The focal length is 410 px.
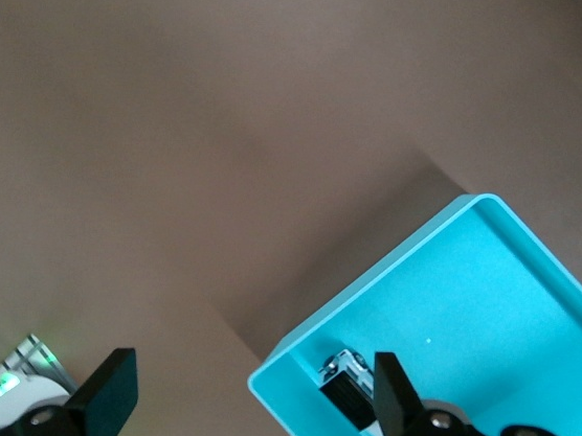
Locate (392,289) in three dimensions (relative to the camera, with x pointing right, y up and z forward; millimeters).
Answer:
(121, -85, 490)

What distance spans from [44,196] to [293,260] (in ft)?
1.240

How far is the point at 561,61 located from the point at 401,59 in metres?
0.158

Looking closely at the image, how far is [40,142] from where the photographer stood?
0.565 meters

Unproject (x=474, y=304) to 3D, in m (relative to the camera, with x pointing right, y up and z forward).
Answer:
(0.212, -0.100, 0.470)

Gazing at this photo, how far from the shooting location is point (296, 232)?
50.4 cm

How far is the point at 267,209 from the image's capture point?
1.663 ft

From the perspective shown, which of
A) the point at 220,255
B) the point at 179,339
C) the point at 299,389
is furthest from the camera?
the point at 179,339

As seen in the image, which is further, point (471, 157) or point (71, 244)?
point (71, 244)

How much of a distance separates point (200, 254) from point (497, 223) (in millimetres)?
362

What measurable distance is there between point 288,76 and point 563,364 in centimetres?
45.3

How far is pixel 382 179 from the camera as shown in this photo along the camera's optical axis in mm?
469

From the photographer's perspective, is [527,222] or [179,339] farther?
[179,339]

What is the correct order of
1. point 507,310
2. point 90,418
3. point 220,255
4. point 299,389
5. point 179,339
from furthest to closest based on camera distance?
point 179,339
point 220,255
point 299,389
point 507,310
point 90,418

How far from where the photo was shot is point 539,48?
0.412m

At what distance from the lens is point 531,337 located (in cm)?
46.2

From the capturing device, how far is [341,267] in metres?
0.499

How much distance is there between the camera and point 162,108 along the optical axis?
51.4cm

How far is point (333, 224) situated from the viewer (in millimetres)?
492

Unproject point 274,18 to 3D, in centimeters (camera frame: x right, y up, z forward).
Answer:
(-1.9, 23.2, 46.4)

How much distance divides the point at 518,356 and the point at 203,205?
1.374ft

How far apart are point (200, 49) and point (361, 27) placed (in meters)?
0.195

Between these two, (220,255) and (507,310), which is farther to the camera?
(220,255)
